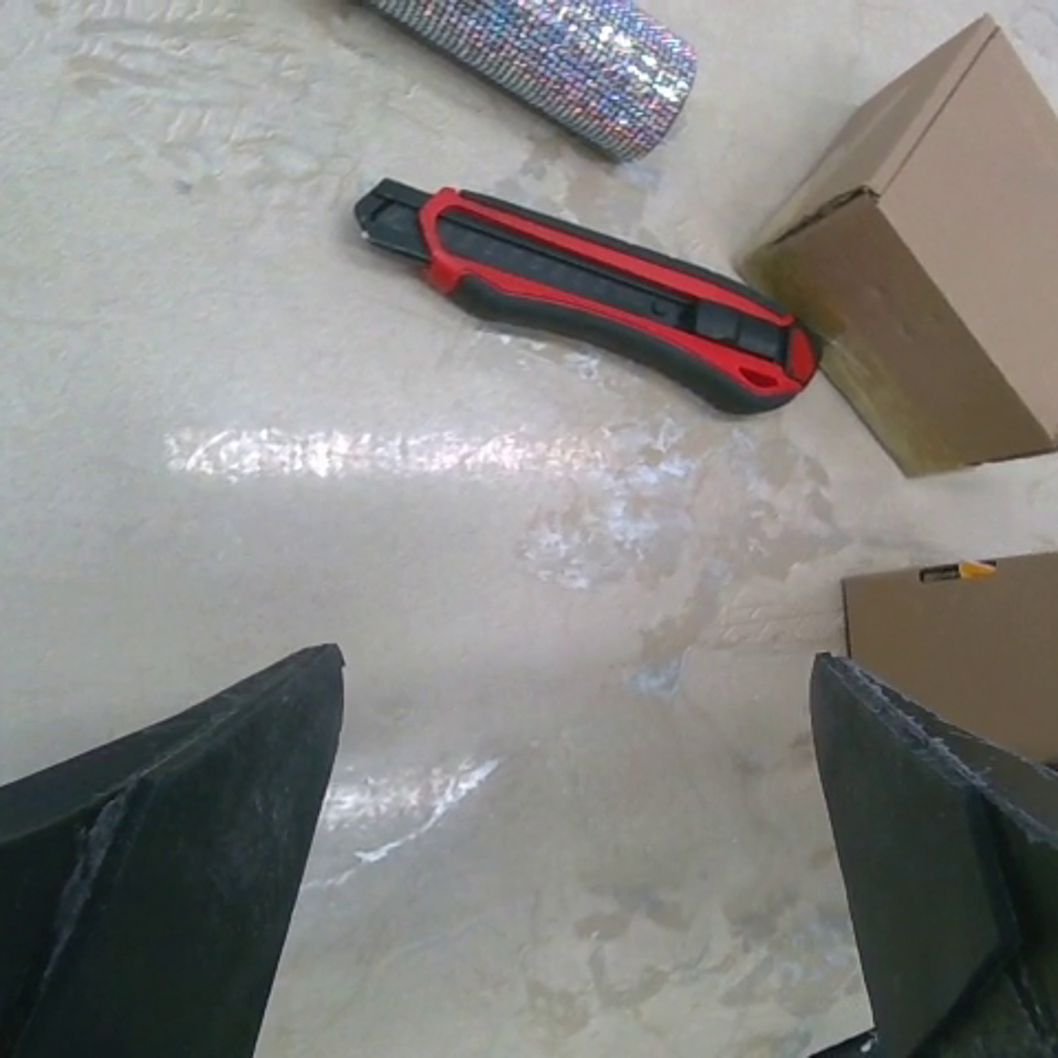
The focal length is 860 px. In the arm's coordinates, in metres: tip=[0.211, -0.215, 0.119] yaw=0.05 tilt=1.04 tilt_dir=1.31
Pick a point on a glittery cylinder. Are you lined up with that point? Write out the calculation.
Glittery cylinder: at (591, 65)
Going straight down, the gripper lands at: (413, 662)
Error right in the picture ≈ 0.036 m
Error up in the picture ≈ 0.169 m
Picture right, in the arm's axes = (cos(yaw), sin(yaw)) = (cos(0.05), sin(0.05)) = (0.999, 0.050)
Picture up, in the arm's axes = (-sin(yaw), cos(yaw)) = (-0.050, 0.999)
Move = error right × picture right + error up × picture up = 0.036 × (0.999, 0.050) + 0.169 × (-0.050, 0.999) = (0.028, 0.171) m
Goal = tip + move = (0.211, -0.215) + (0.028, 0.171) = (0.239, -0.044) m
Length of the move = √(0.028² + 0.171²) = 0.173 m
Lined up (within 0.02 m)? 0.173 ≥ 0.02, so no
